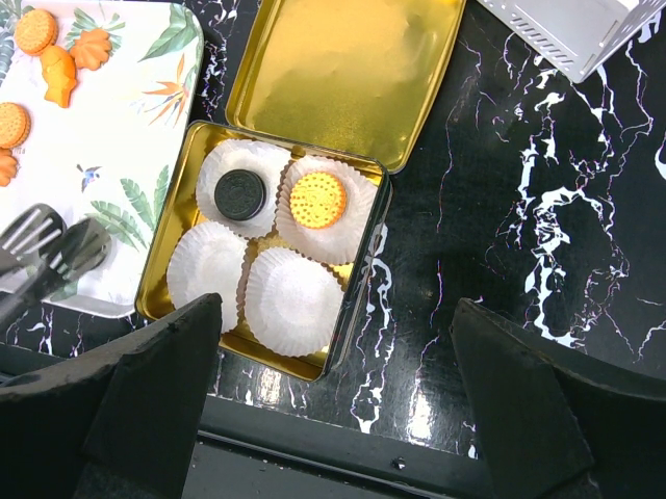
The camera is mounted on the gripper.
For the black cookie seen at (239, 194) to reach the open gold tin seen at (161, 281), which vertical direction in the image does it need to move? down
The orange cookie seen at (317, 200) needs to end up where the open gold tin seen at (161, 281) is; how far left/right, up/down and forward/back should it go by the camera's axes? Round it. left: 0.14 meters / down: 0.07 meters / forward: 0.02 meters
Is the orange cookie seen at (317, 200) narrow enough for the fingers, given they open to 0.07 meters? yes
